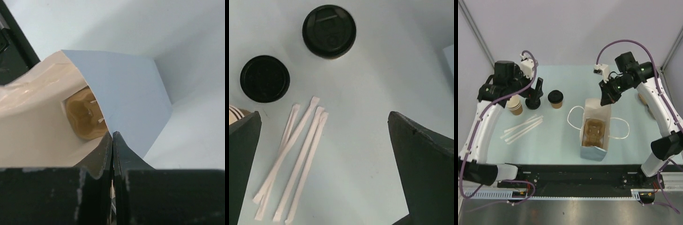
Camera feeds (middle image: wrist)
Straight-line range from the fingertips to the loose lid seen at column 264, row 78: 30.3 centimeters.
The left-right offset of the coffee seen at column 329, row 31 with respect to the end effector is 0.7 centimeters to the right.
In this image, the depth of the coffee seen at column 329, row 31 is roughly 34.8 centimeters.
